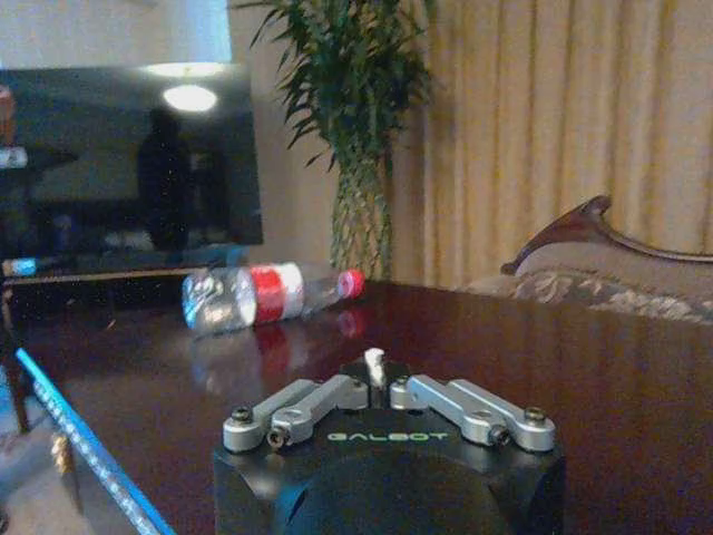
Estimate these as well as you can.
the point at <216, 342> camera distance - 0.4 meters
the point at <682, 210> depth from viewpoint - 1.8 meters
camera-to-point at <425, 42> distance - 2.4 meters
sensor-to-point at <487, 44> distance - 2.2 meters
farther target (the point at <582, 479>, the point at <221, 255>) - the point at <221, 255>
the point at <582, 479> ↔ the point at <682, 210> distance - 2.0 meters
